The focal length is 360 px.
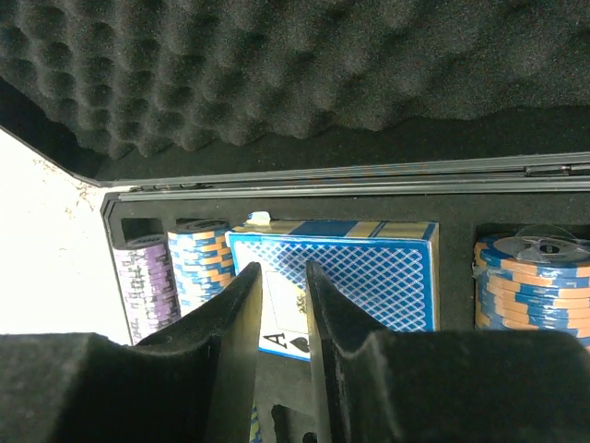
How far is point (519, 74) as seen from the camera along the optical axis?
0.109 m

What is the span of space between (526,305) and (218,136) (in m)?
0.145

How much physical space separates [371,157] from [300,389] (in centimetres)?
12.7

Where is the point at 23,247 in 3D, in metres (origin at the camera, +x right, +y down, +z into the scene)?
(-0.321, 0.028, 0.417)

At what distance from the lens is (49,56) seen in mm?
166

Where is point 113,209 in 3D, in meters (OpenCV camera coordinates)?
(-0.119, -0.009, 0.232)

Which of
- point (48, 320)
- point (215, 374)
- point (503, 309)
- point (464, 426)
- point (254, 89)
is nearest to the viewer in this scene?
point (464, 426)

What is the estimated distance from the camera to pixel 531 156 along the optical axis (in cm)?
11.4

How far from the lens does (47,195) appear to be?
0.364 m

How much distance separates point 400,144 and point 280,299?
0.087 meters

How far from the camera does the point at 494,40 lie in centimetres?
10.5

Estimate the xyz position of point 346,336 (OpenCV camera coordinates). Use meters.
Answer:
(0.010, 0.023, 0.075)

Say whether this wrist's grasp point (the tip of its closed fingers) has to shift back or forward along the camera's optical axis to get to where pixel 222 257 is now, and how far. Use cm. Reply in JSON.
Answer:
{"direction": "forward", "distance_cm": 3.8}

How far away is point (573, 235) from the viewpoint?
12.1cm

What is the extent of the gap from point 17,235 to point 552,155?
0.511 meters

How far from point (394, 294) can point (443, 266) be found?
2.3cm

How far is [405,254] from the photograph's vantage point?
0.427 feet

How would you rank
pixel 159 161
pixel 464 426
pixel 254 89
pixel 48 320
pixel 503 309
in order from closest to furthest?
pixel 464 426 < pixel 503 309 < pixel 254 89 < pixel 159 161 < pixel 48 320

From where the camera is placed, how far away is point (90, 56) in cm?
15.6

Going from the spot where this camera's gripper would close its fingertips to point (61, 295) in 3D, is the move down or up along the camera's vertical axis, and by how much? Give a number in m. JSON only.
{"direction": "down", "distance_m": 0.061}

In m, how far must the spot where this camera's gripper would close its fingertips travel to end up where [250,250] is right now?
0.025

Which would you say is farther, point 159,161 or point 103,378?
point 159,161

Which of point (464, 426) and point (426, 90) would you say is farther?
point (426, 90)

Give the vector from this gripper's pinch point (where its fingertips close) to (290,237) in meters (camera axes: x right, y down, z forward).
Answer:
(0.003, -0.014, 0.004)

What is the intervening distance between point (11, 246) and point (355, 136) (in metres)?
0.471

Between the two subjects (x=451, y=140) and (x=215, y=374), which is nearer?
(x=215, y=374)

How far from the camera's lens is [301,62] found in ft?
0.426
